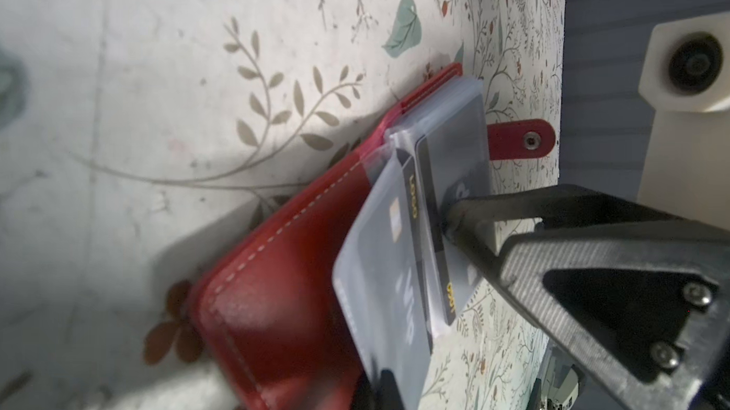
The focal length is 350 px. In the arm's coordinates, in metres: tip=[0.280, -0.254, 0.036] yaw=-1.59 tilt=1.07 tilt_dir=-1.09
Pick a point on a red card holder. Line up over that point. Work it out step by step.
Red card holder: pixel (264, 305)
Spot straight below the gripper: (344, 377)
Offset right in the image ≈ -0.027 m
Offset up in the image ≈ 0.026 m
Image right, in the arm's axes = (cos(yaw), sin(yaw)) = (cos(-1.59), sin(-1.59)) = (-0.019, -1.000)
Image up, in the arm's axes = (-sin(yaw), cos(yaw)) = (1.000, -0.019)
Move = offset right × image right + offset up × image up = -0.027 × (-0.019, -1.000) + 0.026 × (1.000, -0.019) = (0.027, 0.027) m
New position = tip + move = (0.280, -0.254) + (0.027, 0.027) = (0.307, -0.227) m
Distance to move = √(0.027² + 0.027²) = 0.038 m
Lined up before moving (within 0.02 m)? 0.038 ≥ 0.02, so no
